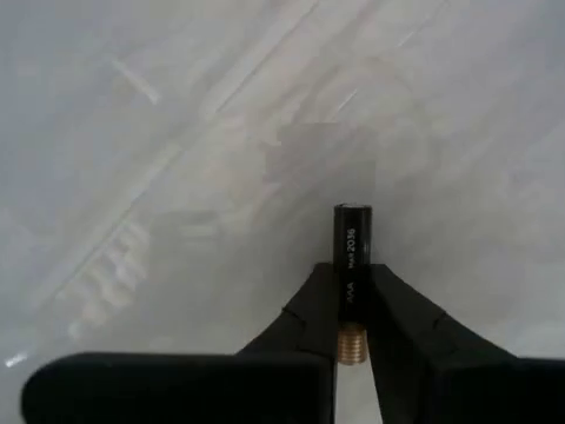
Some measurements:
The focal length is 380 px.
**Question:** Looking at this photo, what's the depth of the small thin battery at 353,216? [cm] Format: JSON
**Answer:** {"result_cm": 9.2}

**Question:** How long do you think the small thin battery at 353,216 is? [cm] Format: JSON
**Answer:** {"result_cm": 2.9}

